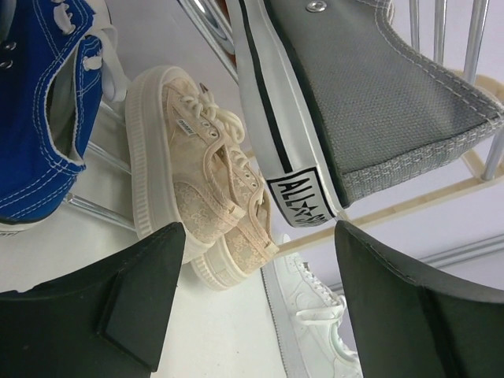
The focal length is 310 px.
Report the distance the beige sneaker at (179, 131) lies ahead of the fingertips along the gripper's heading. Give it in millimetres.
156 mm.
Tell me if the tool tip is pointed at the beige sneaker at (179, 131) with no more than 40 mm of miss.
Nope.
